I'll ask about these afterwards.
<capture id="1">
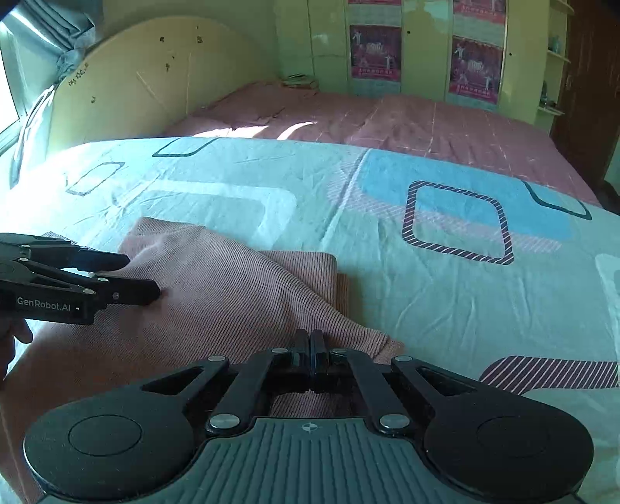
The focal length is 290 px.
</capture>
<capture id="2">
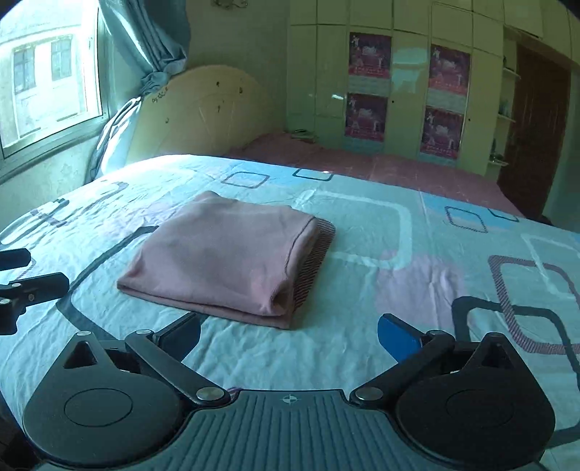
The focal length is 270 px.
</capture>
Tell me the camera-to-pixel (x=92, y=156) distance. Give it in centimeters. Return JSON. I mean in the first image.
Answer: {"estimate_cm": 49.5}
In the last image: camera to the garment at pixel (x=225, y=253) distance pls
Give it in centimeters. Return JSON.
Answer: {"estimate_cm": 38.2}
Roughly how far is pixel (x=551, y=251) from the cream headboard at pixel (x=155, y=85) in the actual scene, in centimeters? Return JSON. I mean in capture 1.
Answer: {"estimate_cm": 156.2}
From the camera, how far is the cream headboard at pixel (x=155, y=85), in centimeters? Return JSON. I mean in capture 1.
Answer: {"estimate_cm": 104.8}
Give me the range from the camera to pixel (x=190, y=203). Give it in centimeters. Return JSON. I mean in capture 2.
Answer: {"estimate_cm": 49.9}
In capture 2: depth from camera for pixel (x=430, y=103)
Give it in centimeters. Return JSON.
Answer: {"estimate_cm": 204.7}
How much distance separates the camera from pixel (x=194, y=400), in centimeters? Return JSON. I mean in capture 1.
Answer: {"estimate_cm": 6.3}
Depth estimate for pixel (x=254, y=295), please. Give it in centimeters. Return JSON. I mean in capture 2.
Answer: {"estimate_cm": 31.4}
